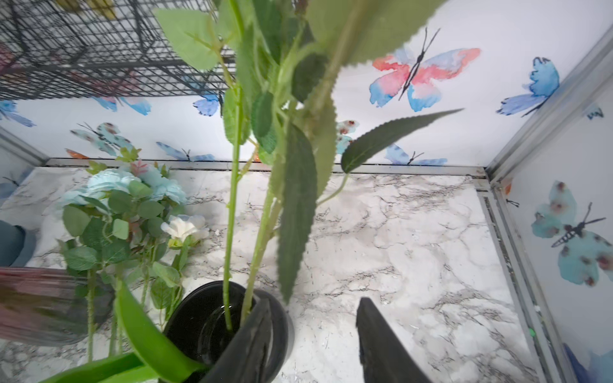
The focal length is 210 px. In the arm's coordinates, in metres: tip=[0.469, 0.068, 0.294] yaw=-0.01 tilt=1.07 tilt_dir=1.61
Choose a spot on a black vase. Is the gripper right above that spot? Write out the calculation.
Black vase: pixel (194, 329)
Where the gripper would land: (309, 312)
Error right in the picture ≈ -0.124 m
Error up in the picture ≈ 0.002 m
Picture right, in the arm's axes = (cos(yaw), sin(yaw)) = (cos(-0.01), sin(-0.01)) = (1.000, -0.010)
Picture up, in the arm's axes = (-sin(yaw), cos(yaw)) = (0.010, 1.000)
Move = error right * picture right + error up * picture up = -0.124 * (1.000, -0.010) + 0.002 * (0.010, 1.000) = (-0.124, 0.003) m
New position = tip + move = (0.469, 0.068) + (-0.124, 0.003) = (0.345, 0.071) m
Distance to move = sqrt((-0.124)^2 + 0.003^2) = 0.124 m
Lined up (within 0.02 m)? 0.124 >= 0.02, so no
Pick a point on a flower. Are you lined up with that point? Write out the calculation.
Flower: pixel (184, 225)
Where the gripper would land: (309, 312)
Error right in the picture ≈ -0.248 m
Error up in the picture ≈ 0.158 m
Picture right, in the arm's axes = (cos(yaw), sin(yaw)) = (cos(-0.01), sin(-0.01)) = (1.000, -0.010)
Picture up, in the arm's axes = (-sin(yaw), cos(yaw)) = (0.010, 1.000)
Move = error right * picture right + error up * picture up = -0.248 * (1.000, -0.010) + 0.158 * (0.010, 1.000) = (-0.246, 0.160) m
New position = tip + move = (0.469, 0.068) + (-0.246, 0.160) = (0.223, 0.228) m
Distance to move = sqrt((-0.246)^2 + 0.160^2) = 0.293 m
Lined up (within 0.02 m)? 0.293 >= 0.02, so no
